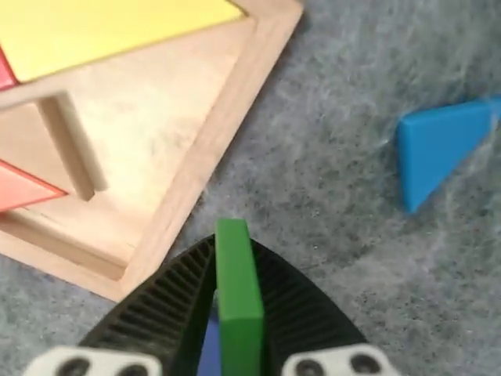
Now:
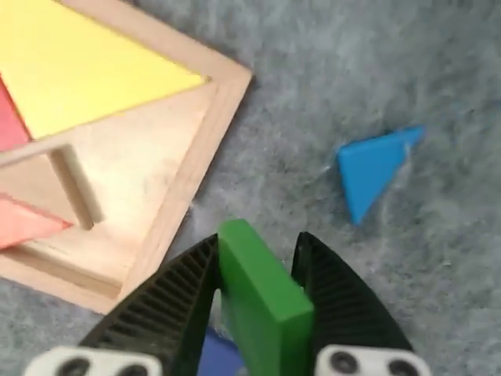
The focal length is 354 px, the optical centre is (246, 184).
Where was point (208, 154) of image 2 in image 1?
[237, 115]
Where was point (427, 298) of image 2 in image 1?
[480, 299]
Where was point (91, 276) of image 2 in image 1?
[90, 251]
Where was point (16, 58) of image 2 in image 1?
out of view
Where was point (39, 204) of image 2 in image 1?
[28, 164]
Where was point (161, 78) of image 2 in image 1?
[182, 9]
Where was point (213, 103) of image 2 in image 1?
[248, 46]
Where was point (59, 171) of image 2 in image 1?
[51, 126]
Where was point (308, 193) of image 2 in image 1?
[356, 169]
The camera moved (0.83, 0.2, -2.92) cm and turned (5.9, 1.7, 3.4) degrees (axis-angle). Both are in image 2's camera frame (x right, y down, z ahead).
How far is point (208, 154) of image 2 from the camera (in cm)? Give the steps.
Same point in image 1: (237, 115)
Lens distortion: small
With the camera's turn undone = (237, 115) rotated by (-5.9, -1.7, -3.4) degrees = (224, 153)
Parallax in x = 224 − 208 = 16 px
Pixels from centre = 224 − 246 = -22 px
Depth = (focal length × move right − pixels from centre × move ahead) / parallax = (354 × 0.83 − (-22) × (-2.92)) / 16 = (293.82 − 64.24) / 16 = 229.58 / 16 = 14.3 cm
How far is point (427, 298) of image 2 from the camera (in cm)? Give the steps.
Same point in image 1: (480, 299)
Lens distortion: small
With the camera's turn undone = (480, 299) rotated by (-5.9, -1.7, -3.4) degrees = (481, 324)
Parallax in x = 481 − 427 = 54 px
Pixels from centre = 481 − 246 = 235 px
Depth = (focal length × move right − pixels from centre × move ahead) / parallax = (354 × 0.83 − 235 × (-2.92)) / 54 = (293.82 − (-686.2)) / 54 = 980.02 / 54 = 18.1 cm
